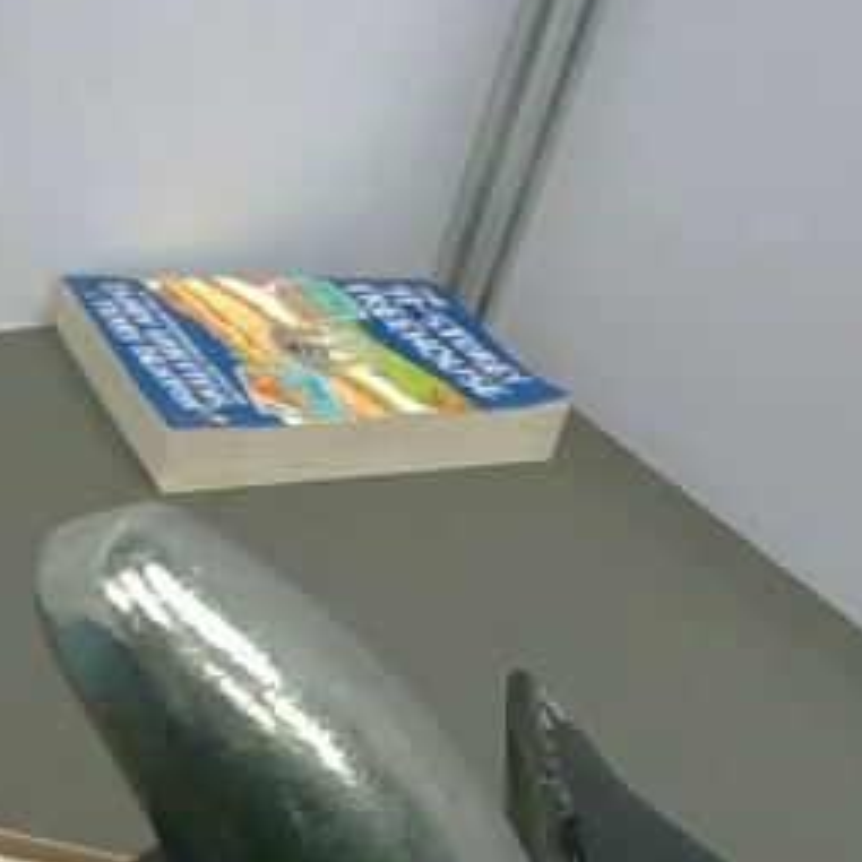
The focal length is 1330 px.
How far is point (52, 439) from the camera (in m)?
0.52
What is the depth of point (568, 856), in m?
0.10
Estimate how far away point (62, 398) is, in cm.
55.0
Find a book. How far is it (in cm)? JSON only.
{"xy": [232, 385], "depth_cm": 54.6}
